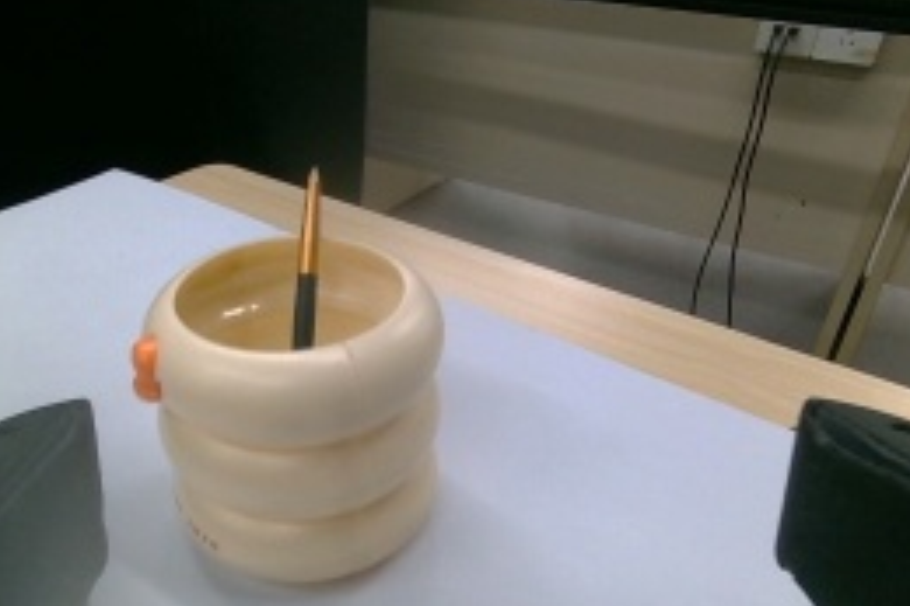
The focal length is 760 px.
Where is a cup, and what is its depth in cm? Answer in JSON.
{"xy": [295, 425], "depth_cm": 22.5}
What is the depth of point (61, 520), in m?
0.078
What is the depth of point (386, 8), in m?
1.614
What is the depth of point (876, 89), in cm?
117.9
